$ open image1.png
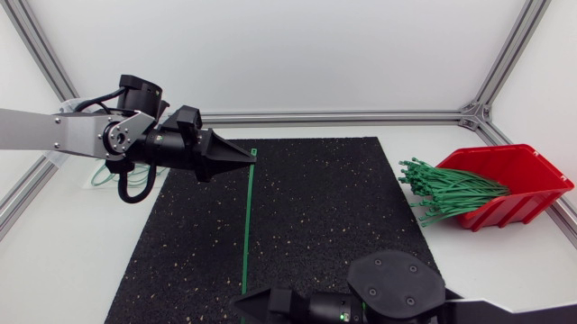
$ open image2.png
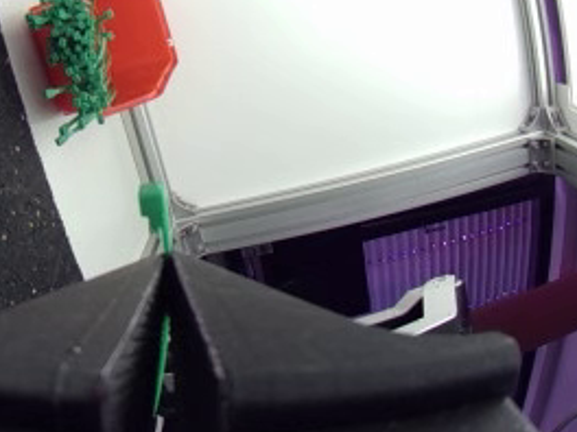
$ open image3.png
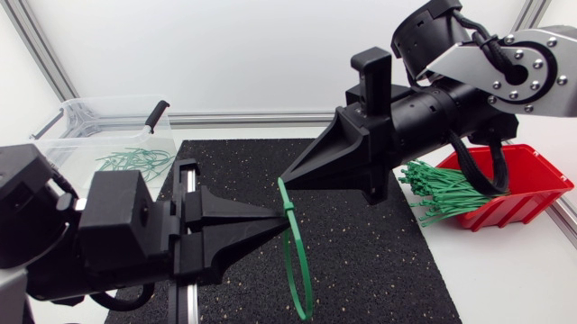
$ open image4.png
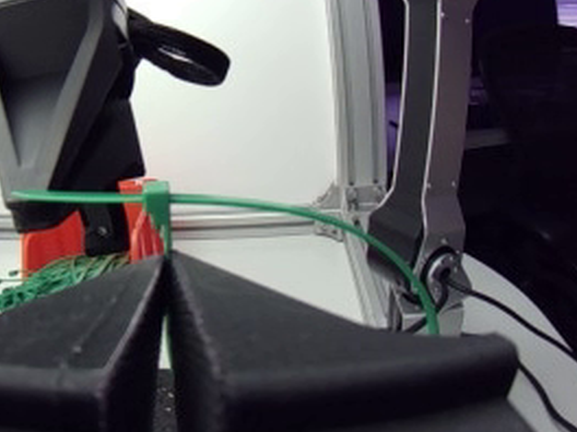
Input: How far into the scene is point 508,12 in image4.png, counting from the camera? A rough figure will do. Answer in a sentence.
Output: The camera is 66 inches from point 508,12 in image4.png.
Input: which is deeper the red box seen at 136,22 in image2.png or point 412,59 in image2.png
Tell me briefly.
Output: Probably point 412,59 in image2.png.
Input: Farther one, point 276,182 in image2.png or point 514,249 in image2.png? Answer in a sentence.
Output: Point 514,249 in image2.png is the farther one.
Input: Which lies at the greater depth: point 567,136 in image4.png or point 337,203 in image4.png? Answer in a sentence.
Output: I'd go with point 567,136 in image4.png.
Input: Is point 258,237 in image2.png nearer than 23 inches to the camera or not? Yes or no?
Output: No
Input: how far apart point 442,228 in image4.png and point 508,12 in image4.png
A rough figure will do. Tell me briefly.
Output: 66 inches
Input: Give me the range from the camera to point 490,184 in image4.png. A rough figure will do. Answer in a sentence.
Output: Point 490,184 in image4.png sits about 51 inches away.
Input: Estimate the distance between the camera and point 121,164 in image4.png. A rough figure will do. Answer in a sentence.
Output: I'd say 7 inches.
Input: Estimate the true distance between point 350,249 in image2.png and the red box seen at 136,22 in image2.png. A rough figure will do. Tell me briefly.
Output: Just about 65 inches.
